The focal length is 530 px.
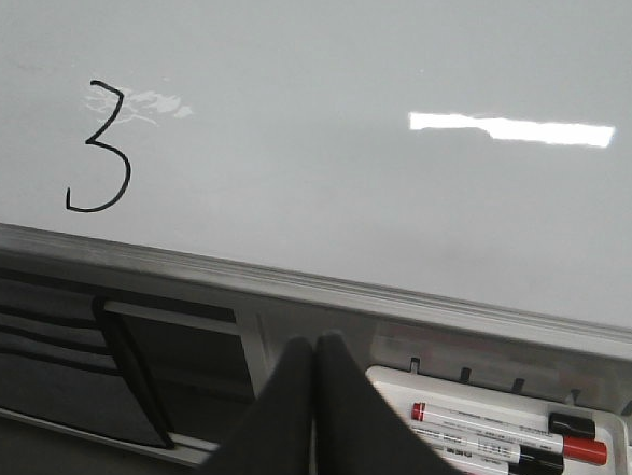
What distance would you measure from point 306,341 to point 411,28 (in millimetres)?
230

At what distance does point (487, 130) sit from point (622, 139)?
0.07 m

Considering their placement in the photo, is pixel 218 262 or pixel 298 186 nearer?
pixel 298 186

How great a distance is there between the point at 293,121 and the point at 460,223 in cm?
11.6

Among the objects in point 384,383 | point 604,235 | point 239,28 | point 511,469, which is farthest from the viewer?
point 384,383

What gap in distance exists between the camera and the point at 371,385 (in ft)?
0.30

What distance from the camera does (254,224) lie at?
1.110ft

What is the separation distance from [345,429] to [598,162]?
0.26 m

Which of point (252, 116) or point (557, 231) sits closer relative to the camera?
point (557, 231)

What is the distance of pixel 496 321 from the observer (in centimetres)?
31.0

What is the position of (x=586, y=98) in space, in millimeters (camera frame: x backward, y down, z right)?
(-272, -72, 139)

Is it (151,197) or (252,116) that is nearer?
(252,116)

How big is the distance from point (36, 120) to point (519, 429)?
1.369ft

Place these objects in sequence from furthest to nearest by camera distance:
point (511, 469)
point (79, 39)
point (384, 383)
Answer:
point (384, 383)
point (511, 469)
point (79, 39)

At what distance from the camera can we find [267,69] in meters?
0.32

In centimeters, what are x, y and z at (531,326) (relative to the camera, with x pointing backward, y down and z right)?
(-30.6, 5.1, 12.4)

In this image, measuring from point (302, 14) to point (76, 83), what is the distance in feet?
0.53

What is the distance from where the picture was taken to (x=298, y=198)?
0.33 m

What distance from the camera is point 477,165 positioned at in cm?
29.4

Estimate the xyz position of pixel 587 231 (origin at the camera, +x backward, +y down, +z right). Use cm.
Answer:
(-28.8, -0.4, 14.7)

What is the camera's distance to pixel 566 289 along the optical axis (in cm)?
29.8

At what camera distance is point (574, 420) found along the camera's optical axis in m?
0.41

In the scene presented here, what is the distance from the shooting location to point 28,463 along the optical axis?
1114mm
